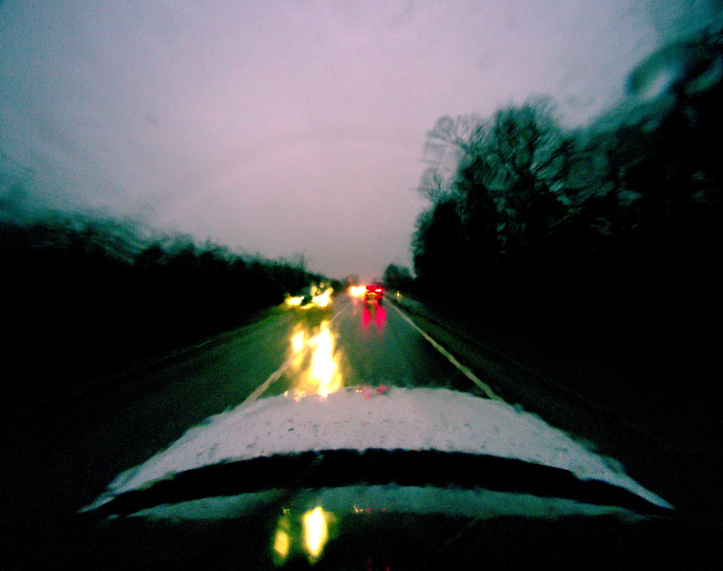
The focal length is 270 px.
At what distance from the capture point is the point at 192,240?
28841 millimetres

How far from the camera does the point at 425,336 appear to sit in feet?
26.0

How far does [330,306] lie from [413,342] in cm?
937

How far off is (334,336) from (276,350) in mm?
1904

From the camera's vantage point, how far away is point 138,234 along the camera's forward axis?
23.5 metres

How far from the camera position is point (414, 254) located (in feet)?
107

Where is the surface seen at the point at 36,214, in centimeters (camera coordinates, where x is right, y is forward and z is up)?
(-2000, 1642, 416)

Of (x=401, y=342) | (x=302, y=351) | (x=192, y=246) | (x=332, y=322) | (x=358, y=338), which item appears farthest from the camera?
(x=192, y=246)

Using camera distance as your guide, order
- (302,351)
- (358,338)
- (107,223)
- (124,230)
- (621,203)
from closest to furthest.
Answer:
1. (302,351)
2. (358,338)
3. (621,203)
4. (107,223)
5. (124,230)

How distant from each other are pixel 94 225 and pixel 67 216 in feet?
14.6

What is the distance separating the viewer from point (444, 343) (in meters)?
7.07

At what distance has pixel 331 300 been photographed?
632 inches

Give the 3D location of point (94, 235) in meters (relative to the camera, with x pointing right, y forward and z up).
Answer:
(-20.07, 19.95, 3.56)

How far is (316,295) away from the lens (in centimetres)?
1567

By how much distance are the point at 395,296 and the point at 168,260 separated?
51.1 feet

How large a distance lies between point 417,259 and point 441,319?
2051cm

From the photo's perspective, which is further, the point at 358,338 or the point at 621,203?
the point at 621,203

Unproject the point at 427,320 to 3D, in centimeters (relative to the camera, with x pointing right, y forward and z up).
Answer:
(275, 1217, -162)

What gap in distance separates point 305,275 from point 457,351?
1300 inches

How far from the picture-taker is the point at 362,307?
21.7 meters

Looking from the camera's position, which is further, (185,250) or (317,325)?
(185,250)

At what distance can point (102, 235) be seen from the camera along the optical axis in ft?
62.0

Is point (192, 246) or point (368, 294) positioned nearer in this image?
point (368, 294)
